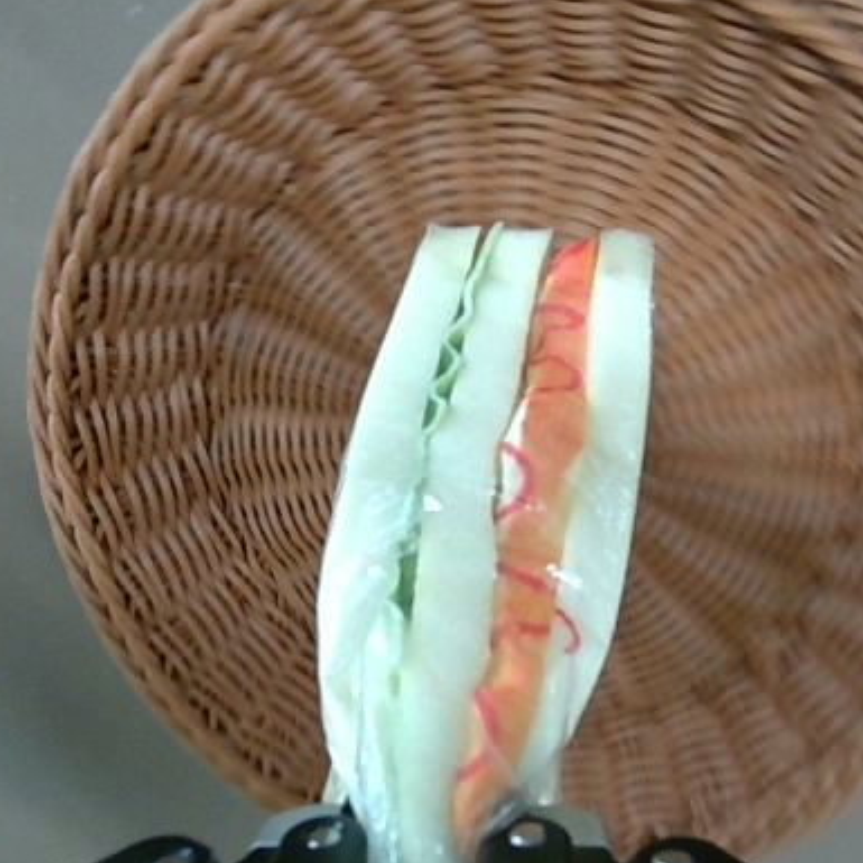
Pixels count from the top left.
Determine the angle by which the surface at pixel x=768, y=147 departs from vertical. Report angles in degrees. 29
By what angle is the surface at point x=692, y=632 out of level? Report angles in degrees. 1
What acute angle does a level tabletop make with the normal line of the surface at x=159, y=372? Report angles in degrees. 28
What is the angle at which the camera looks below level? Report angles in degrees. 73
